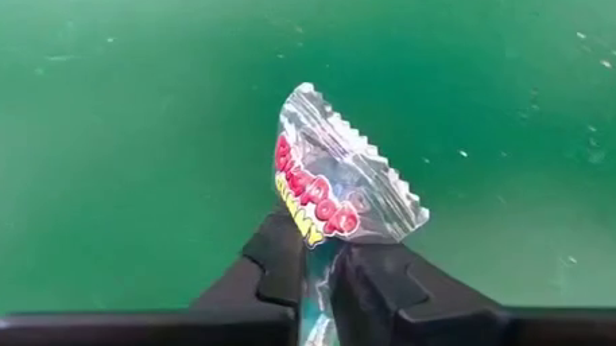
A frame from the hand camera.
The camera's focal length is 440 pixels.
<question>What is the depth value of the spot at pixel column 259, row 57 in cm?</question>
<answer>about 8 centimetres</answer>
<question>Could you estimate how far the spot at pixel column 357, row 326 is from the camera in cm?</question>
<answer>about 8 centimetres</answer>
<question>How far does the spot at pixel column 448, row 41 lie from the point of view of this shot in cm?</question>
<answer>about 8 centimetres</answer>
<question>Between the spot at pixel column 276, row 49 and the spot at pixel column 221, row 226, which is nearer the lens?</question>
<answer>the spot at pixel column 276, row 49</answer>
